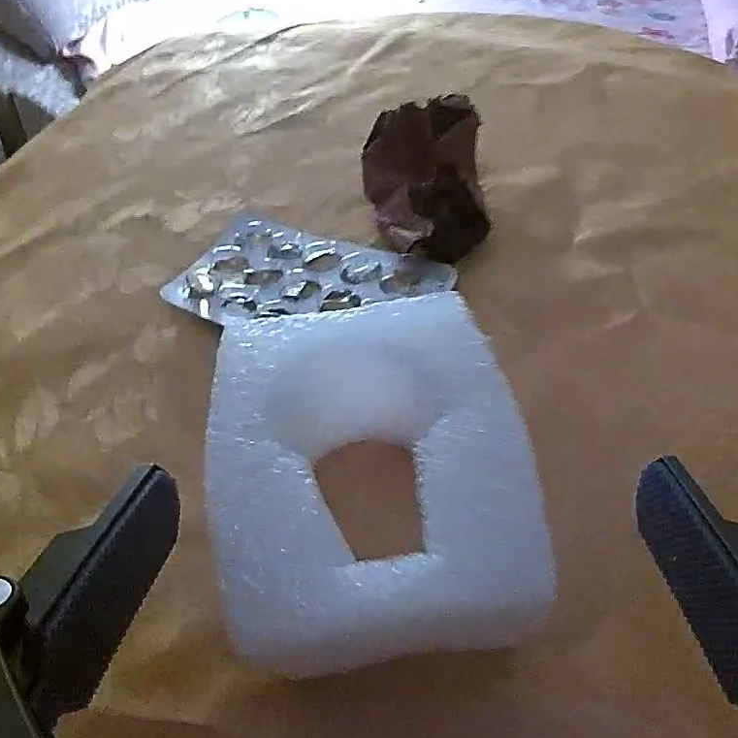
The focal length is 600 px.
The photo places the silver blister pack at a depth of 209 millimetres.
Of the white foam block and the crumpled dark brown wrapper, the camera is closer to the white foam block.
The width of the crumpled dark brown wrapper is 46 millimetres.
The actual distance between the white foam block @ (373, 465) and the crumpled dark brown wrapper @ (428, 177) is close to 112 millimetres.
